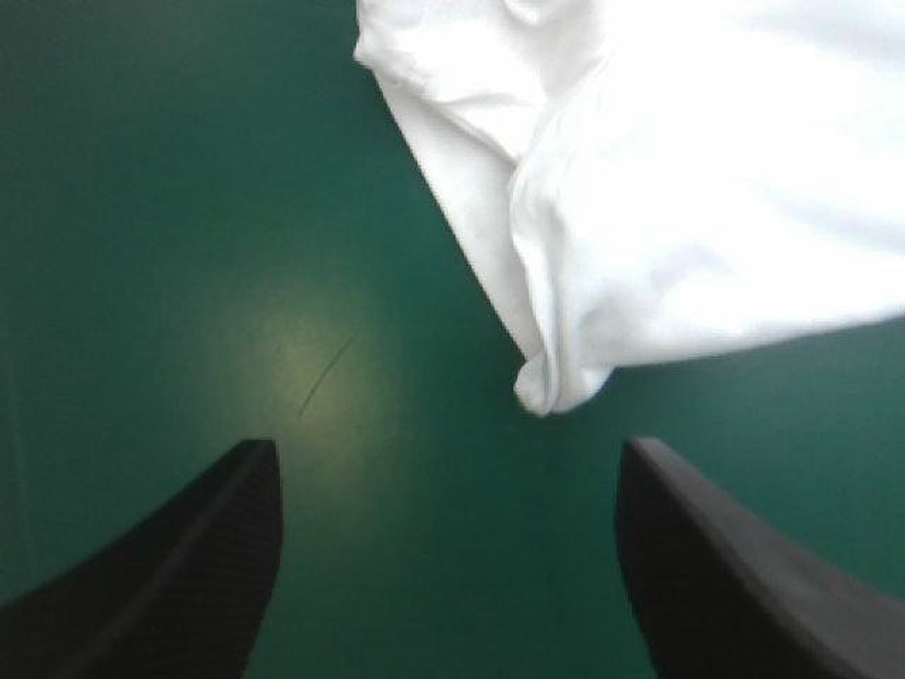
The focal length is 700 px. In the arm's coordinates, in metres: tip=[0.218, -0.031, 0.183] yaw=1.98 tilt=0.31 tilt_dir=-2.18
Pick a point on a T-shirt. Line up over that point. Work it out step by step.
T-shirt: at (678, 186)
Going straight down, the gripper lands at: (504, 370)
Offset right in the image ≈ 0.049 m
Offset up in the image ≈ 0.054 m
Image right, in the arm's axes = (cos(yaw), sin(yaw)) = (cos(1.98), sin(1.98)) = (-0.398, 0.917)
Image up, in the arm's axes = (-sin(yaw), cos(yaw)) = (-0.917, -0.398)
Move = offset right × image right + offset up × image up = 0.049 × (-0.398, 0.917) + 0.054 × (-0.917, -0.398) = (-0.069, 0.023) m
Target = tip + move = (0.218, -0.031) + (-0.069, 0.023) = (0.149, -0.008) m
Distance to move = √((-0.069)² + 0.023²) = 0.073 m
Lined up before the move (within 0.02 m)? 0.073 ≥ 0.02, so no
